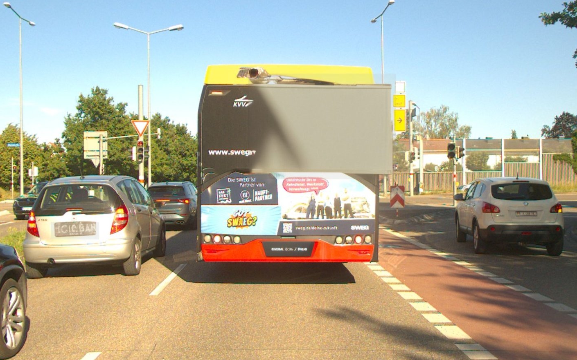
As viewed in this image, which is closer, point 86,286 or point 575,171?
point 86,286

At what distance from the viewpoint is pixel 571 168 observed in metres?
66.2

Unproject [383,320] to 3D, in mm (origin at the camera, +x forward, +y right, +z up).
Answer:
(7222, 1035, -1471)

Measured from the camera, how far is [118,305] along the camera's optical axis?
26.7ft

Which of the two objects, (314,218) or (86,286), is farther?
(86,286)

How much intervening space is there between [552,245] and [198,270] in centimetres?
745

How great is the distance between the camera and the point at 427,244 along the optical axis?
1560 centimetres

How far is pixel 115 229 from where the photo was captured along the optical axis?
10.3 m

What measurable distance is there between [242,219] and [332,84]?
215cm

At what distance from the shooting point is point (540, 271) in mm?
11330

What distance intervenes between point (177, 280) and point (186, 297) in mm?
1627

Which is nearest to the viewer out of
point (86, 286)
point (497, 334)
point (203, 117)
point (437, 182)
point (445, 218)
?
point (497, 334)

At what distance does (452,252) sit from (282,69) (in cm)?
672

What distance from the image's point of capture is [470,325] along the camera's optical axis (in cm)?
698

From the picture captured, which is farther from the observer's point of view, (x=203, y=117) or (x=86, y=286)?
(x=86, y=286)

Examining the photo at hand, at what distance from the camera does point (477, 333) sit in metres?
6.65

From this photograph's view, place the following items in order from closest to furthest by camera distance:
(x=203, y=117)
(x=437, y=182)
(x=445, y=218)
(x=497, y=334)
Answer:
1. (x=497, y=334)
2. (x=203, y=117)
3. (x=445, y=218)
4. (x=437, y=182)

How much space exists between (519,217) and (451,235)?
5054 mm

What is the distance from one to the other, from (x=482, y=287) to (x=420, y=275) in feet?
4.40

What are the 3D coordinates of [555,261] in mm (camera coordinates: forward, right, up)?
(12675, 5139, -1499)

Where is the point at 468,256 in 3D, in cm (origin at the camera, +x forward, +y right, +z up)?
(1336, 365, -148)

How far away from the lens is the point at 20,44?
44.4 metres

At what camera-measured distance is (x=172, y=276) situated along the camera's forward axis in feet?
34.2
